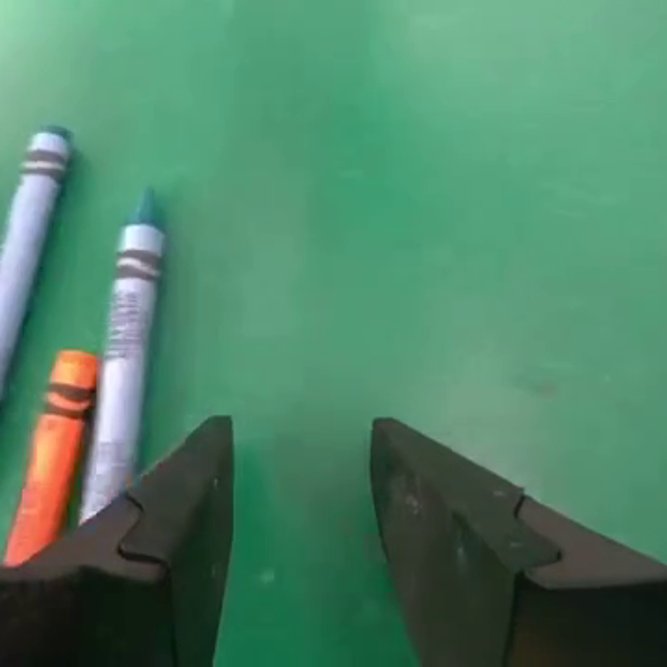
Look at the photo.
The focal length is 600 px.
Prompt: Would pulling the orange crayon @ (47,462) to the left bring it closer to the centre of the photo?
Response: No

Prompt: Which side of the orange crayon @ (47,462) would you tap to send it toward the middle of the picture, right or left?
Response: Left

